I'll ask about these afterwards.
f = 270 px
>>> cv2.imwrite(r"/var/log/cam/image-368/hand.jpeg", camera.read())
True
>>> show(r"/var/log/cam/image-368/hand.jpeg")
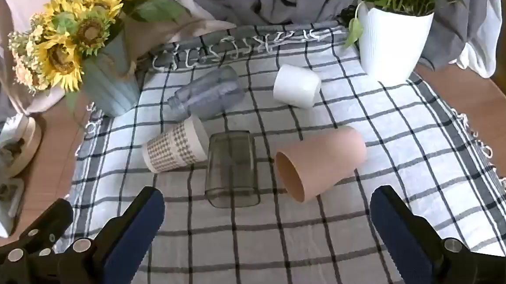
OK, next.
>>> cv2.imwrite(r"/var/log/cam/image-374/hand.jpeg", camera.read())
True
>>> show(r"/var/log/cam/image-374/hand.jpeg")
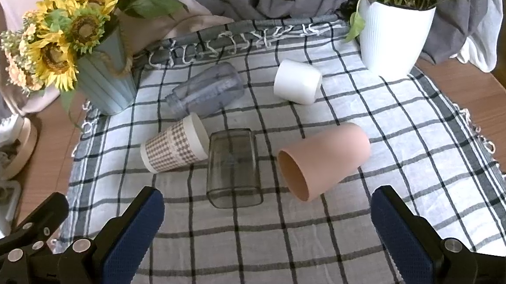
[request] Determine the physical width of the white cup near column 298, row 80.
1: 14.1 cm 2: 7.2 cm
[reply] 2
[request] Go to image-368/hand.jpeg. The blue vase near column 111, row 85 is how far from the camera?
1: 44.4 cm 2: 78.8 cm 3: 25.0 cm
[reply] 1
